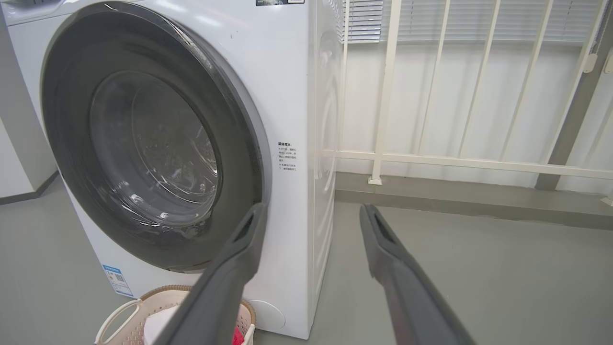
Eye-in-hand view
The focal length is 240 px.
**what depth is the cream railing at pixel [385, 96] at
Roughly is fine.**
109 cm

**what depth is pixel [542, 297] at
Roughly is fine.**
67 cm

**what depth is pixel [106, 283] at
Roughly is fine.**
75 cm

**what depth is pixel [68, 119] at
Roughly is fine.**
43 cm

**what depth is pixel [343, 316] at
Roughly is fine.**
64 cm

